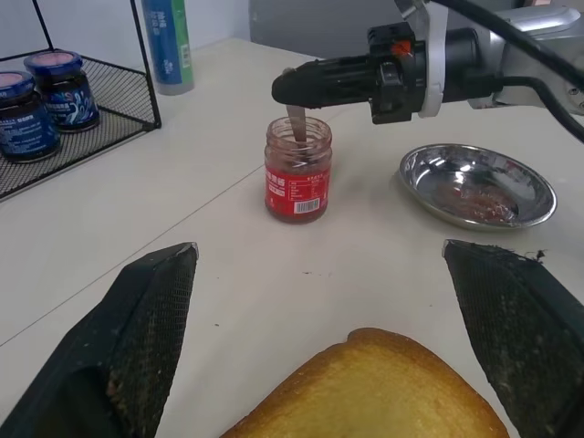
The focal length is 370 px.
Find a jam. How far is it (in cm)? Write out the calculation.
Pixel: (297, 182)
Endpoints: (265, 165), (330, 165)
Size in pixels = 330 − 265 = 65 px
Physical size ≈ 5.3 cm
Depth = focal length × physical size ÷ size in pixels = 370 × 5.3 ÷ 65 = 30.2 cm
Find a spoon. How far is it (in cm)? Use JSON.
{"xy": [297, 124], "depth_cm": 28.6}
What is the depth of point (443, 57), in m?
0.225
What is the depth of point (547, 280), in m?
0.066
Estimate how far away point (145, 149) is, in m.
0.415
